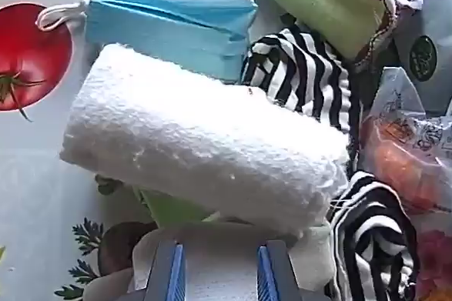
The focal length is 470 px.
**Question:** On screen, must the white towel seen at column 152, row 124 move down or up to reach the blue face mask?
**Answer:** up

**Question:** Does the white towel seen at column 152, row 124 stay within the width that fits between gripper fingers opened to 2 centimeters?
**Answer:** nope

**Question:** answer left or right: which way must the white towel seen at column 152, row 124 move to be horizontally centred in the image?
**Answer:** right

